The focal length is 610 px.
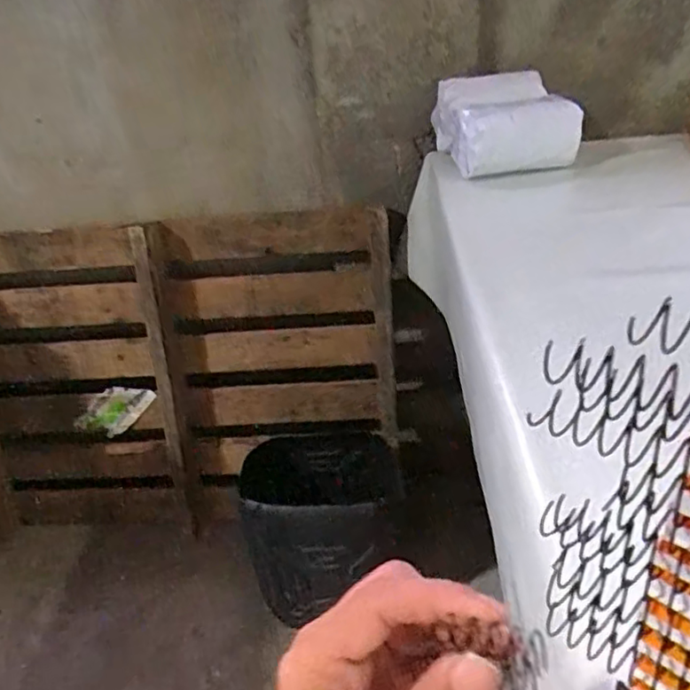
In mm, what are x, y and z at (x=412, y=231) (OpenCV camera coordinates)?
(133, -222, 1193)

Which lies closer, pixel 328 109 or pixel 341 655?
pixel 341 655

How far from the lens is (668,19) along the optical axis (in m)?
1.08

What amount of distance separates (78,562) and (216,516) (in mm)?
310

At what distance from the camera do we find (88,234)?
1.15 m

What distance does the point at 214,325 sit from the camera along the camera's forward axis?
4.146 feet

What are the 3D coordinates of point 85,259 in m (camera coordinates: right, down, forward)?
(-0.501, -0.165, 1.174)

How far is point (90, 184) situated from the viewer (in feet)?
3.85

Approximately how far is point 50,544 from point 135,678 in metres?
0.35

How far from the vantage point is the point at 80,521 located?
1394 millimetres

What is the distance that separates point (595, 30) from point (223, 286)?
0.83 metres

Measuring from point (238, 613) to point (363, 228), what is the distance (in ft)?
2.78

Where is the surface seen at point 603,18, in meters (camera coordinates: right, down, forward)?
(0.452, -0.572, 1.063)

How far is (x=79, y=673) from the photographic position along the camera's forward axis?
3.977 feet

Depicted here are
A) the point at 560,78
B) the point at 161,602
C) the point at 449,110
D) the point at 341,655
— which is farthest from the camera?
the point at 161,602

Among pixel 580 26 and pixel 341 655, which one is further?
pixel 580 26

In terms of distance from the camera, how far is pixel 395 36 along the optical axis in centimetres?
104.6

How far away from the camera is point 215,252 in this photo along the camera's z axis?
1.18 m

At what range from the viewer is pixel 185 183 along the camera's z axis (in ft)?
3.86

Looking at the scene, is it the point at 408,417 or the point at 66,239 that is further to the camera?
the point at 408,417

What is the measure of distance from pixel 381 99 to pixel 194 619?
1.12m

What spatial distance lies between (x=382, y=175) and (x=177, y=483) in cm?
82.0

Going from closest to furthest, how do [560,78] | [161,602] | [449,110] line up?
[449,110]
[560,78]
[161,602]
